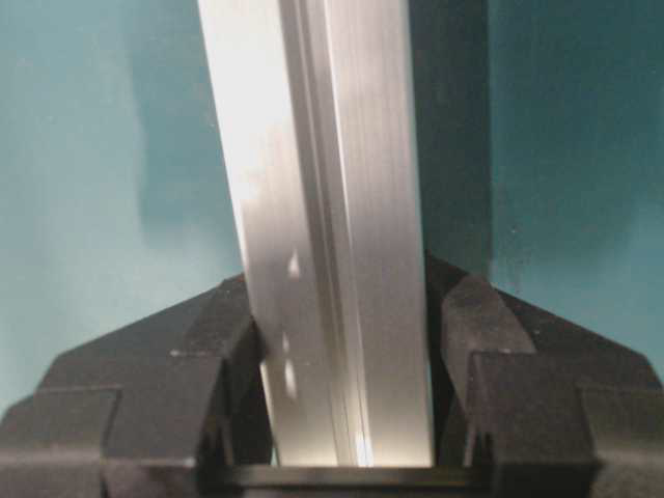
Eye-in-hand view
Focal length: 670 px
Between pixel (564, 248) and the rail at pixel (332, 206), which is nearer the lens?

the rail at pixel (332, 206)

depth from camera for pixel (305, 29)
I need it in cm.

roughly 10.2 cm

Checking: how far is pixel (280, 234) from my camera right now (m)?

roughly 0.110 m

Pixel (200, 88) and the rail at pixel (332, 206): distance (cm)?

roughly 5.9 cm

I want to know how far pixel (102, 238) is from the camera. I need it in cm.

roughly 16.8 cm

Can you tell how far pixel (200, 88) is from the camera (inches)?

roughly 6.0 in

